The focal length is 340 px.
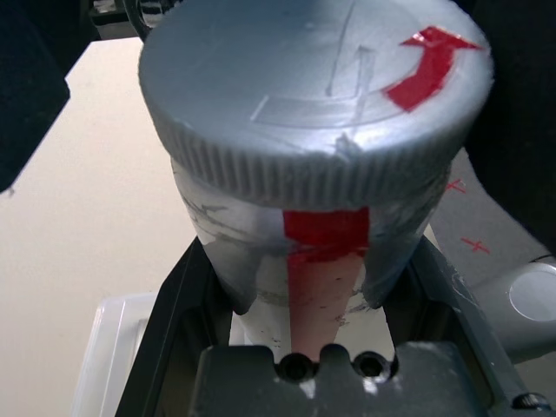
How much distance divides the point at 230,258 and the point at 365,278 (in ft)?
0.093

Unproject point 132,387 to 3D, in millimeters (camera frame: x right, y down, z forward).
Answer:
(-28, 34, 66)

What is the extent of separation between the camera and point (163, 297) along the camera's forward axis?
8.3cm

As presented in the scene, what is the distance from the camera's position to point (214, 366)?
2.44 inches

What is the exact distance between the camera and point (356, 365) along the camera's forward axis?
6.2 cm

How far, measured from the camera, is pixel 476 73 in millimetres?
49

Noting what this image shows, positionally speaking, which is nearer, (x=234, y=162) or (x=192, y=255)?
(x=234, y=162)

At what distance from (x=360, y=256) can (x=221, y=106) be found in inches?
1.43

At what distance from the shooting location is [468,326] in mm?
72

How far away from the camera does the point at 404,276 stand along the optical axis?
88 millimetres

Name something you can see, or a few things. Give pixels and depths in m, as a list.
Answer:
- bottle (322,260): 0.062 m

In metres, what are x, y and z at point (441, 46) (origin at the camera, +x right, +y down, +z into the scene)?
(0.025, -0.025, 0.052)

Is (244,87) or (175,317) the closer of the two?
(244,87)

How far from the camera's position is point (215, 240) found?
69 millimetres

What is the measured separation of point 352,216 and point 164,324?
50 mm

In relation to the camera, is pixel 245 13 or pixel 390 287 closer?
pixel 245 13

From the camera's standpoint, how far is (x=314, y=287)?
0.070 metres

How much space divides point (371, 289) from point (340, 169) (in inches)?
1.68
